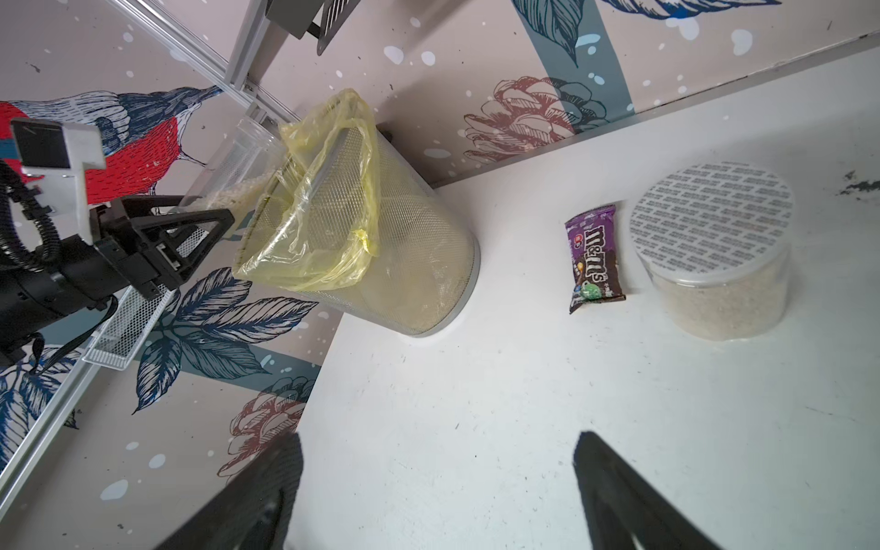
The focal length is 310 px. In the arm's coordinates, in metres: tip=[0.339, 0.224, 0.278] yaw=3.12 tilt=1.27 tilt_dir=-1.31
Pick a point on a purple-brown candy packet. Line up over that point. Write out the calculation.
Purple-brown candy packet: pixel (594, 260)
Going straight down, the gripper lands at: (658, 510)
Error right in the image ≈ 0.028 m (as if seen from straight overhead; perspective puts the point's pixel left of the landing spot)
Error up in the image ≈ 0.211 m
Image right, in the arm's axes = (cos(yaw), sin(yaw)) = (cos(3.12), sin(3.12)) = (-1.000, 0.022)
Image up, in the arm's axes = (-sin(yaw), cos(yaw)) = (-0.022, -1.000)
Move = error right × image right + error up × image up = 0.028 × (-1.000, 0.022) + 0.211 × (-0.022, -1.000) = (-0.033, -0.210) m
New position = tip + move = (0.339, 0.224) + (-0.033, -0.210) = (0.306, 0.014) m
Distance to move = √((-0.033)² + (-0.210)²) = 0.213 m
Already lined up (within 0.02 m)? 0.213 ≥ 0.02, so no
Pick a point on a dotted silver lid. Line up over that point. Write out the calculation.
Dotted silver lid: pixel (714, 266)
Going straight down, the gripper lands at: (658, 510)
Error right in the image ≈ 0.101 m
Error up in the image ≈ 0.101 m
Image right, in the arm's axes = (cos(yaw), sin(yaw)) = (cos(3.12), sin(3.12)) = (-1.000, 0.022)
Image up, in the arm's axes = (-sin(yaw), cos(yaw)) = (-0.022, -1.000)
Move = error right × image right + error up × image up = 0.101 × (-1.000, 0.022) + 0.101 × (-0.022, -1.000) = (-0.103, -0.099) m
New position = tip + move = (0.339, 0.224) + (-0.103, -0.099) = (0.236, 0.125) m
Distance to move = √((-0.103)² + (-0.099)²) = 0.143 m
Already lined up (within 0.02 m)? 0.143 ≥ 0.02, so no
